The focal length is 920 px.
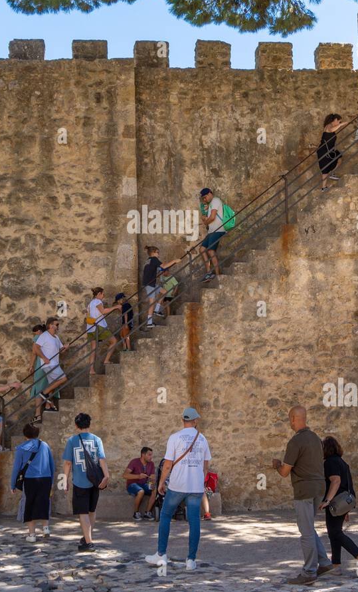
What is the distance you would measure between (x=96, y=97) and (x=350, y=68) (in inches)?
161

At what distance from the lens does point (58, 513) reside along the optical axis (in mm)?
11698

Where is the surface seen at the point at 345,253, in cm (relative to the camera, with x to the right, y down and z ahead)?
(219, -56, 1212)

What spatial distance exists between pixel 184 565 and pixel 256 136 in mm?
7305

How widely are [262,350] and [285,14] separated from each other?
5960 millimetres

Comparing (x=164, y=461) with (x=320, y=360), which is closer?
(x=164, y=461)

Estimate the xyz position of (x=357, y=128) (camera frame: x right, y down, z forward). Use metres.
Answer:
(2.37, -2.21, 12.15)

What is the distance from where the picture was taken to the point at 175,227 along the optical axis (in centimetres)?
1367

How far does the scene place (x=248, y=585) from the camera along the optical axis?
25.8ft

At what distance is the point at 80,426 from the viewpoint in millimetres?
9295

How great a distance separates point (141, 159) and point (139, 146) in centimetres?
22

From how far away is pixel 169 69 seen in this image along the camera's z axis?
45.3ft

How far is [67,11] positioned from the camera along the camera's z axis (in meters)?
13.9

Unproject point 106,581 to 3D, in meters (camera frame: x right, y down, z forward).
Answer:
(-0.63, 2.45, 8.04)

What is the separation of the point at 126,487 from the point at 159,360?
164 cm

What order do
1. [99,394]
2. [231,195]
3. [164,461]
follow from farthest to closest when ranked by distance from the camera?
[231,195] > [99,394] > [164,461]

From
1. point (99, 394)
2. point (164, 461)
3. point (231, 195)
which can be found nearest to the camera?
point (164, 461)

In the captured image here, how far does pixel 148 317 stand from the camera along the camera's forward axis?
1235 centimetres

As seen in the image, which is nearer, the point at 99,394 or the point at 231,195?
the point at 99,394

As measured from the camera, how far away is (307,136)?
14.0 meters

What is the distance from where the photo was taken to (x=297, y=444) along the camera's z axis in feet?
26.1

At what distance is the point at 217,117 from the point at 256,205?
4.79ft
